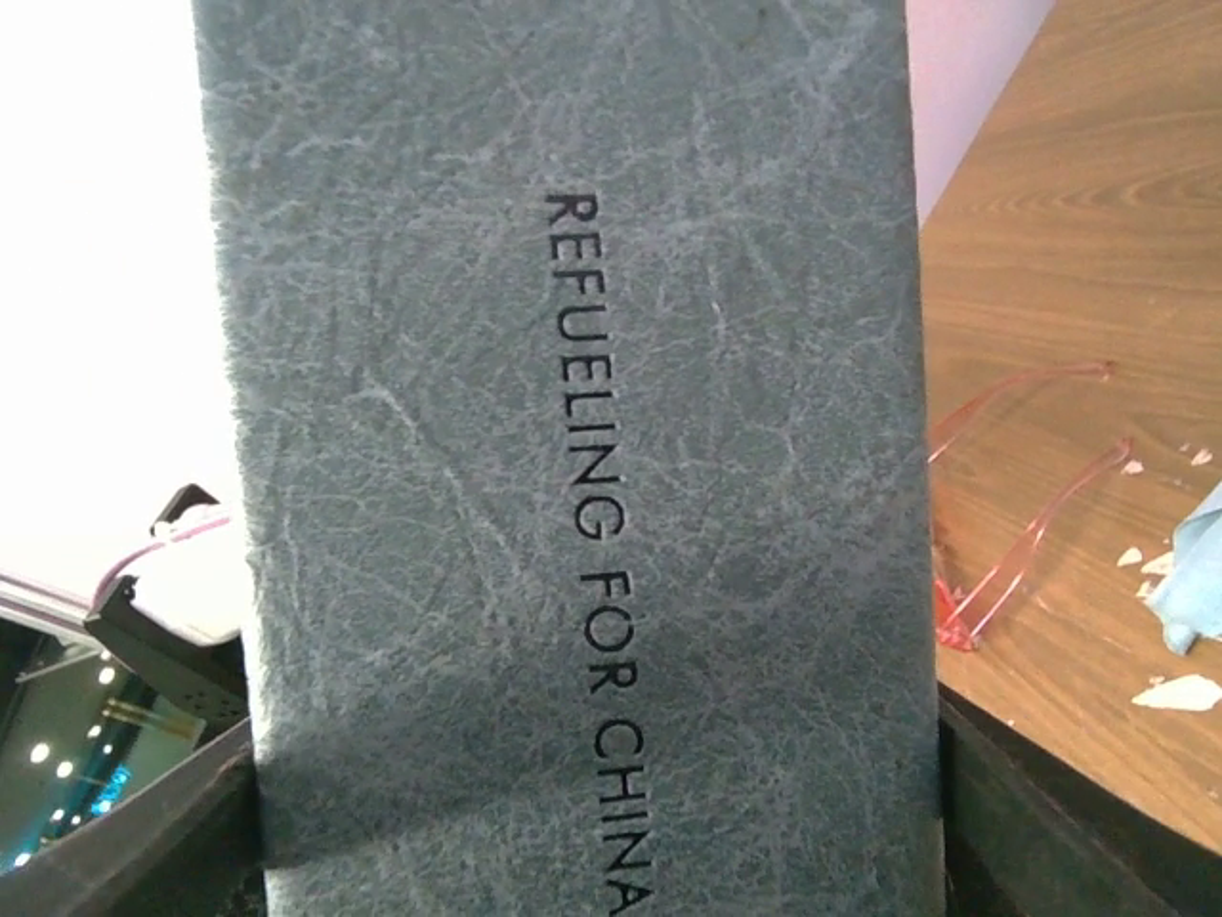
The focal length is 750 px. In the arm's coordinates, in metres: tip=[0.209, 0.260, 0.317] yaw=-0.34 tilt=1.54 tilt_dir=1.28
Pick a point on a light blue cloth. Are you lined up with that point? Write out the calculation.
Light blue cloth: at (1186, 600)
Going straight down, the gripper lands: right of the picture
Error right in the picture: about 0.013 m (as if seen from straight overhead; perspective puts the point's pixel left of the landing spot)
Error up in the picture: about 0.193 m
Picture right, in the arm's axes = (cos(yaw), sin(yaw)) = (cos(-0.34), sin(-0.34)) = (0.943, -0.333)
Picture up, in the arm's axes = (-sin(yaw), cos(yaw)) = (0.333, 0.943)
Move = error right * picture right + error up * picture up = 0.013 * (0.943, -0.333) + 0.193 * (0.333, 0.943) = (0.077, 0.178) m
Target = tip + move = (0.209, 0.260) + (0.077, 0.178) = (0.286, 0.438) m
Length of the move = sqrt(0.077^2 + 0.178^2) = 0.194 m
Lined up (within 0.02 m)? 0.194 >= 0.02, so no
